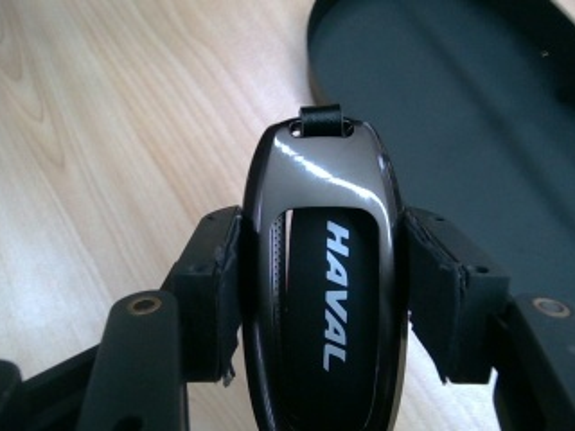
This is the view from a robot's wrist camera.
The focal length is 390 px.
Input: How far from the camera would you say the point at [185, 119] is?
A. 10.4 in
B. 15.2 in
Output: A. 10.4 in
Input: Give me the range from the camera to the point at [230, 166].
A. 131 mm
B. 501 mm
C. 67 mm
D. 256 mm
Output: D. 256 mm
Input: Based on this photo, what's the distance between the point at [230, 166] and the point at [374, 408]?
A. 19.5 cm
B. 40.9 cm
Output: A. 19.5 cm
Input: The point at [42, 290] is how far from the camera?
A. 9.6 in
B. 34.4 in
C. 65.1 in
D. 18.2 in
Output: A. 9.6 in
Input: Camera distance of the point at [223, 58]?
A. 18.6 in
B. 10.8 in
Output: B. 10.8 in
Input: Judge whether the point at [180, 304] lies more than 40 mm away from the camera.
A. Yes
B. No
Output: A. Yes
